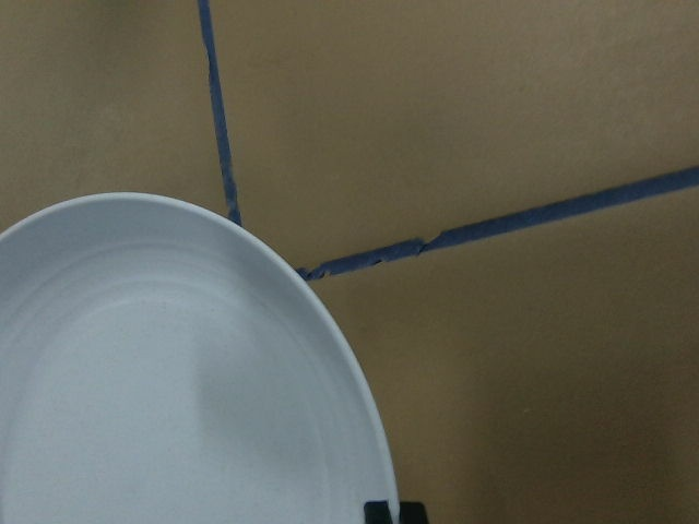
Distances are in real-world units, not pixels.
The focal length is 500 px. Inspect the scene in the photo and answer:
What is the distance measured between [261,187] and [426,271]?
0.434 ft

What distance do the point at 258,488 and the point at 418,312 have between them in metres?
0.147

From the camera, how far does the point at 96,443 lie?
7.94 inches

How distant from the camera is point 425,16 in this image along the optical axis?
1.055 ft

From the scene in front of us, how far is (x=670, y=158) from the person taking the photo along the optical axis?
260mm

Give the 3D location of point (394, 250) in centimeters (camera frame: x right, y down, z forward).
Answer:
(2.7, -0.6, 30.9)

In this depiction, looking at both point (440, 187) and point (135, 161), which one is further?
point (135, 161)

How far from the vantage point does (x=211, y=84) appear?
0.382m

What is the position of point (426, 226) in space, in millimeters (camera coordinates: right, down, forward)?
(46, -20, 304)

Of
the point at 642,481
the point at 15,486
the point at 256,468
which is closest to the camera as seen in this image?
the point at 256,468

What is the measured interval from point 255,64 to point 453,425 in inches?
11.06

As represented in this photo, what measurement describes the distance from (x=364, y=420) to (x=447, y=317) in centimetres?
13.9

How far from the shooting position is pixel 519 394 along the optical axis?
0.897ft

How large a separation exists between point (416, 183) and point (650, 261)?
133 millimetres

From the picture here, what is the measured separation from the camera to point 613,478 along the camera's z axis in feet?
0.827

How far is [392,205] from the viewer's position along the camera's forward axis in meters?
0.314

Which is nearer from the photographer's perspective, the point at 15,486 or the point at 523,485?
the point at 15,486

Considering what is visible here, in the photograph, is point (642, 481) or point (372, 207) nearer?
point (642, 481)

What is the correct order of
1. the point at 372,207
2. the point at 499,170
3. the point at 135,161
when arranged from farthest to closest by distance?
the point at 135,161
the point at 372,207
the point at 499,170

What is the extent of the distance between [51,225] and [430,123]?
0.214 m

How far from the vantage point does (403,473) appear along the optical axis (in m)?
0.291

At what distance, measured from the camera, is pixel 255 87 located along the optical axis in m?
0.366

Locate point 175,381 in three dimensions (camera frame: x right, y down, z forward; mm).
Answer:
(-68, 47, 196)
